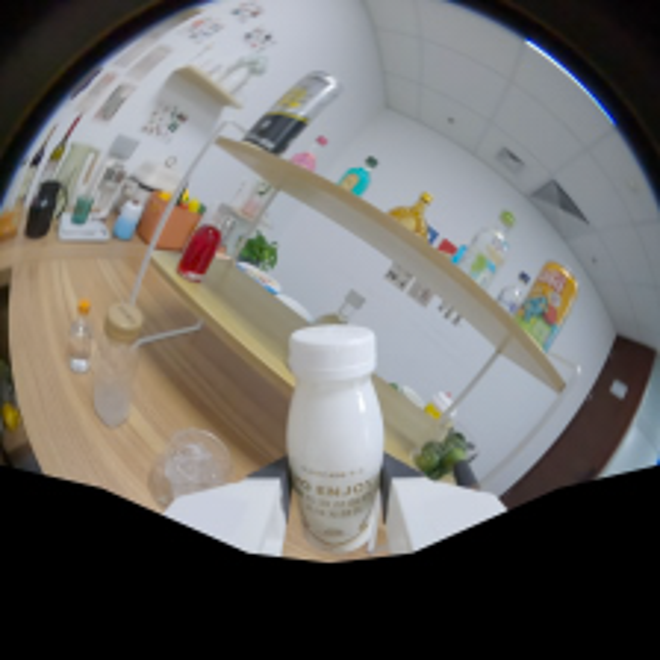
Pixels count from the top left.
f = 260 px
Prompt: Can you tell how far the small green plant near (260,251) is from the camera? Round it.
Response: 142 cm

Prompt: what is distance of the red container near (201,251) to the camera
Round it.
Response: 26 cm

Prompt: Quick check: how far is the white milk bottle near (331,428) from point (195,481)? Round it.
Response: 16 cm

